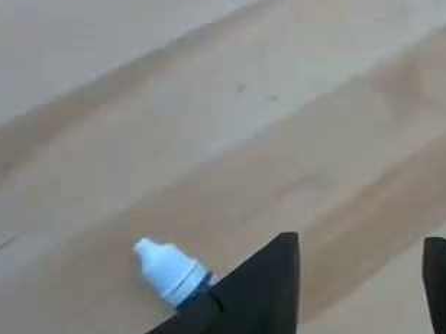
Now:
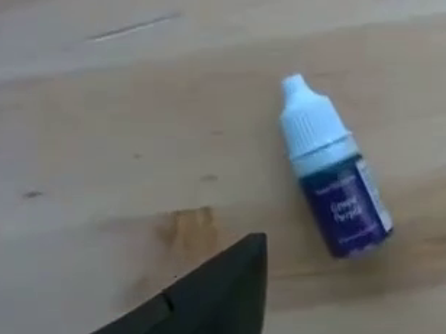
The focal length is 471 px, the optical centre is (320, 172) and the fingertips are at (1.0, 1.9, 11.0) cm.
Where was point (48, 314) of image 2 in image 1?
out of view
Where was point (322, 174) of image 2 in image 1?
[188, 298]
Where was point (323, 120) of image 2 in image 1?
[175, 262]
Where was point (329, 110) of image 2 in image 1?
[176, 252]
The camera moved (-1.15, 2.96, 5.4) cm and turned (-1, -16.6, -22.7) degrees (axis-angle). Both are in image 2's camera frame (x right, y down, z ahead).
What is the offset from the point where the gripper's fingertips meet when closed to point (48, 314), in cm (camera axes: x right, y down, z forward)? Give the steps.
In image 1: out of view, so can't triangulate
Depth: about 13.3 cm
Right of the camera = (x - centre x) * depth / focal length = (48 - 320) * 13.3 / 471 = -7.7 cm
Down from the camera = (y - centre y) * depth / focal length = (314 - 172) * 13.3 / 471 = 4.0 cm
Offset = (right, down, depth) - fingertips = (-7.7, 4.0, 13.3) - (1.0, 1.9, 11.0) = (-8.7, 2.1, 2.3) cm
Between the fingers? no
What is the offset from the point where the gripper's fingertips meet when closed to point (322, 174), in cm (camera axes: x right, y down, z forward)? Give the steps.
In image 1: (188, 298)
Lens distortion: small
Without the rotation = (188, 298) rotated by (1, 16.6, 22.7) degrees = (290, 252)
Parallax in y = 252 - 174 = 78 px
Pixels from centre = 252 - 172 = 80 px
Depth = (focal length * move down - pixels from centre * move ahead) / parallax = (471 * 2.96 - 80 * 5.4) / 78 = (1394.16 - 432) / 78 = 962.16 / 78 = 12.3 cm
Right of the camera = (x - centre x) * depth / focal length = (322 - 320) * 12.3 / 471 = 0.1 cm
Down from the camera = (y - centre y) * depth / focal length = (174 - 172) * 12.3 / 471 = 0.1 cm
Offset = (right, down, depth) - fingertips = (0.1, 0.1, 12.3) - (1.0, 1.9, 11.0) = (-0.9, -1.8, 1.3) cm
Between the fingers? no
